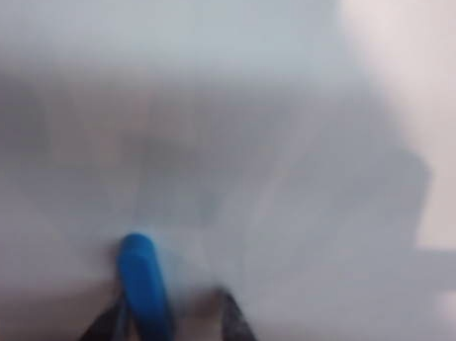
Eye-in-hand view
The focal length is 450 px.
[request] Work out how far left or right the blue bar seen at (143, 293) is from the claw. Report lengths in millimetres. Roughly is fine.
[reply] Just about 6 mm left.
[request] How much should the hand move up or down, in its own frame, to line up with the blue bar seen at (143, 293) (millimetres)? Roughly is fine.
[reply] Just 6 mm up.
